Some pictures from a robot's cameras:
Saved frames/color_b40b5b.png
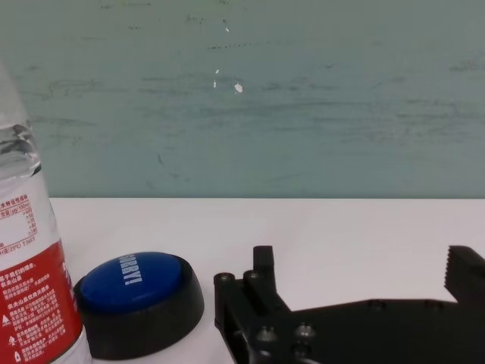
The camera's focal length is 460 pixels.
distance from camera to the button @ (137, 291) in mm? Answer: 279
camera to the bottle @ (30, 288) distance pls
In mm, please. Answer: 210
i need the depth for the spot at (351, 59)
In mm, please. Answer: 441
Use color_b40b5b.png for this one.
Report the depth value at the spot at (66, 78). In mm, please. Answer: 529
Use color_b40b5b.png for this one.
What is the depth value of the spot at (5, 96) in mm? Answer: 203
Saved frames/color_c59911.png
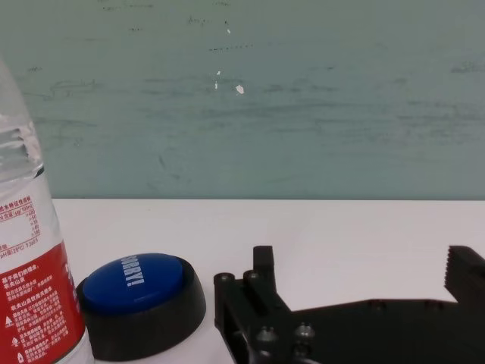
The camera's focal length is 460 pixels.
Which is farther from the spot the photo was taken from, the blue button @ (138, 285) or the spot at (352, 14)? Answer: spot at (352, 14)
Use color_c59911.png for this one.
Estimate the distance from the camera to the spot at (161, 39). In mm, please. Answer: 484
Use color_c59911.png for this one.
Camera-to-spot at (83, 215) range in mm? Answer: 526
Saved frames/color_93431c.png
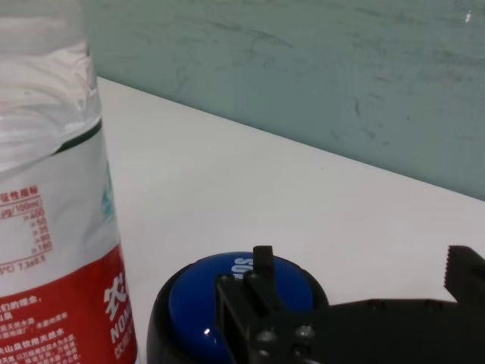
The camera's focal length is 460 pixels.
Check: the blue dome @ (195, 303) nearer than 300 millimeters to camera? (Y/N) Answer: Y
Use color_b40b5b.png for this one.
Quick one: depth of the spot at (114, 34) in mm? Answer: 495
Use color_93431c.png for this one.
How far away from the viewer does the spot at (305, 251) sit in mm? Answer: 294
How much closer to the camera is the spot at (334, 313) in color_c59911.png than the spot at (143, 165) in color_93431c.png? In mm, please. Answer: 302
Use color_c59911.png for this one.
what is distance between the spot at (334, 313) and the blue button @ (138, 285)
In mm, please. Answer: 194
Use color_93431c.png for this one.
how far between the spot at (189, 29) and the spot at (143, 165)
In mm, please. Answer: 194
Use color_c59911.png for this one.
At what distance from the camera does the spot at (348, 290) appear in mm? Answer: 328
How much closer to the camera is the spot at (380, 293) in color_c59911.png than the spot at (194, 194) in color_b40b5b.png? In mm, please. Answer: 221
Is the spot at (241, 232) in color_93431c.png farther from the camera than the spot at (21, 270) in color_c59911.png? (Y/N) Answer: Y
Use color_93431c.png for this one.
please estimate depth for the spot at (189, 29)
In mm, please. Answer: 524
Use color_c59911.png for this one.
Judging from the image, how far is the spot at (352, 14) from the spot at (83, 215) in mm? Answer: 356
